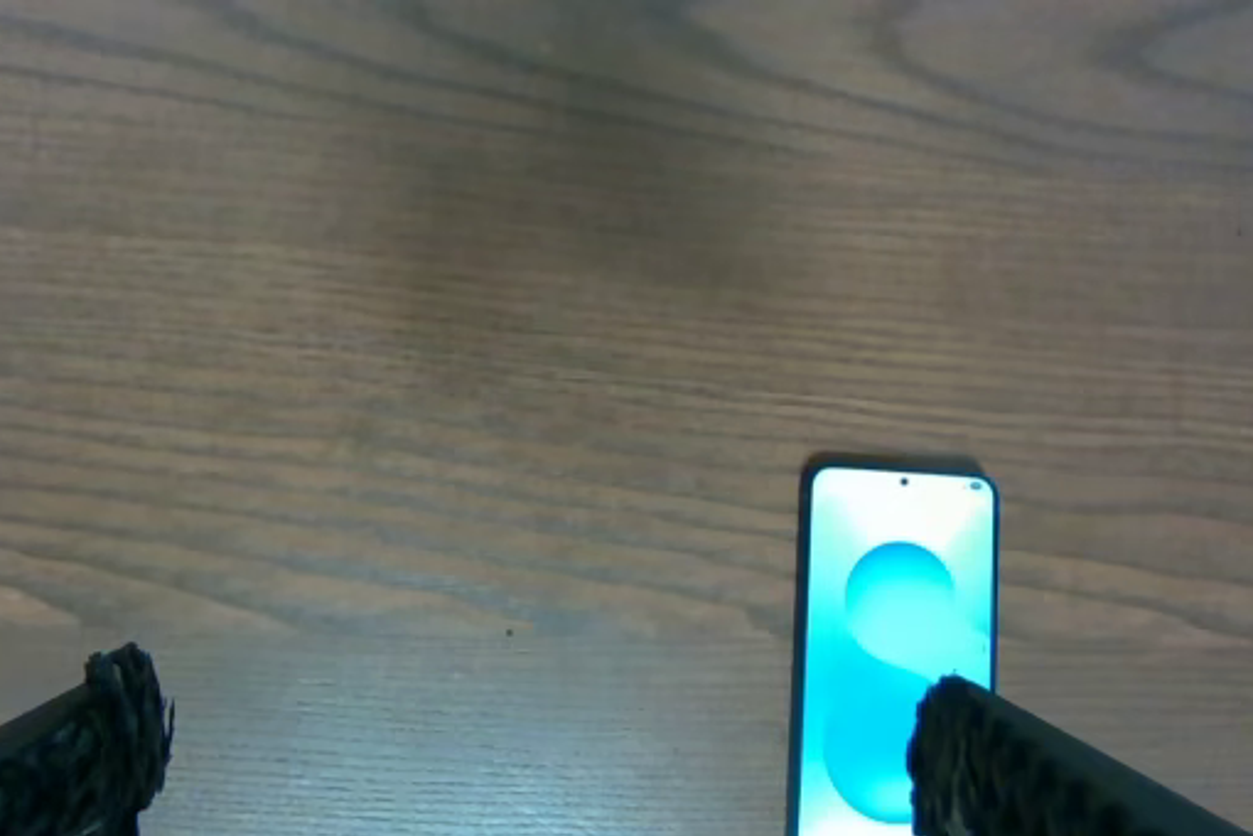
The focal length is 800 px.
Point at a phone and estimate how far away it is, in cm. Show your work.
Position in the image: (895, 564)
Endpoints: (795, 668), (994, 676)
Apparent size = √((994 - 795)² + (676 - 668)²) = 199 px
Physical size ≈ 7.6 cm
Depth = focal length · physical size / apparent size = 800 · 7.6 / 199 = 30.6 cm
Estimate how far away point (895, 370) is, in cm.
31.3
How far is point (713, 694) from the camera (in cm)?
29.6
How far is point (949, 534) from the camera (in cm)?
30.0
